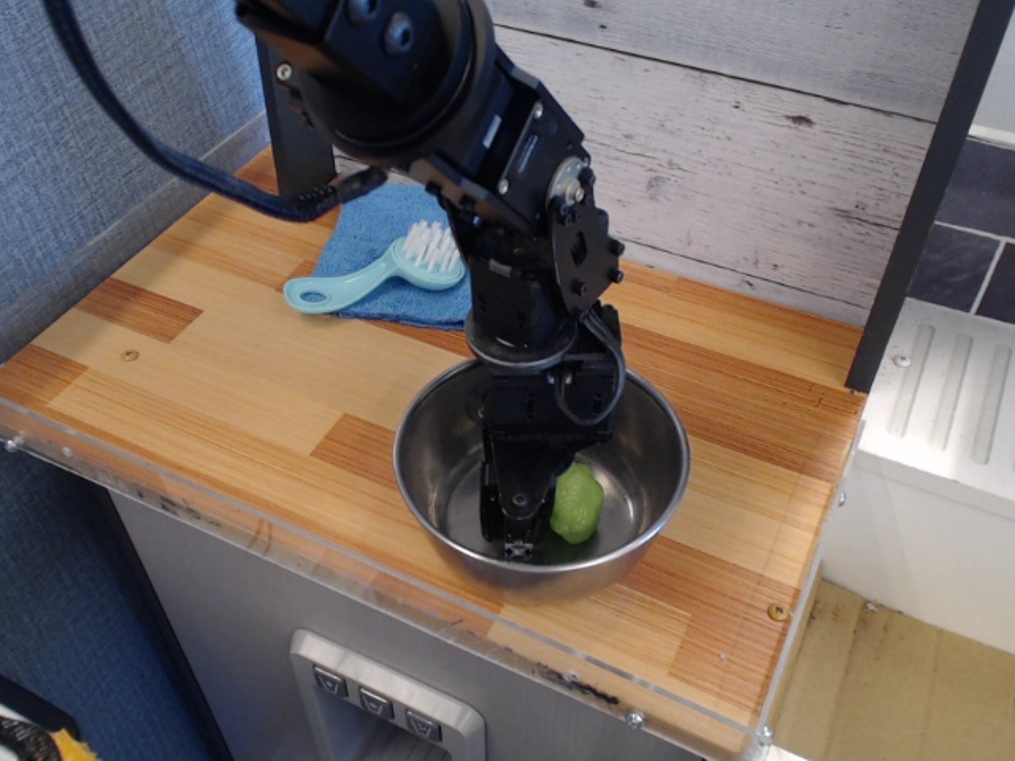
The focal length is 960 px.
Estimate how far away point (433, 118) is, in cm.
21.4
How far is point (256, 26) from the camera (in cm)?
19.4
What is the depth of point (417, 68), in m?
0.21
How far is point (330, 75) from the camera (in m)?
0.21
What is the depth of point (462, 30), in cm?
20.8
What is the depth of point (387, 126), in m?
0.21
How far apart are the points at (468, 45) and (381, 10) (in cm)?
2.5
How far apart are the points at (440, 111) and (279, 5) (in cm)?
4.1
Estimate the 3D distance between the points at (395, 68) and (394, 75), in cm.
0.1
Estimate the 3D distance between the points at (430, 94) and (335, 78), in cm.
2.1
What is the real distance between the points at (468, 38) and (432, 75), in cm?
1.1
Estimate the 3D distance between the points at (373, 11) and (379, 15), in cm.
0.2
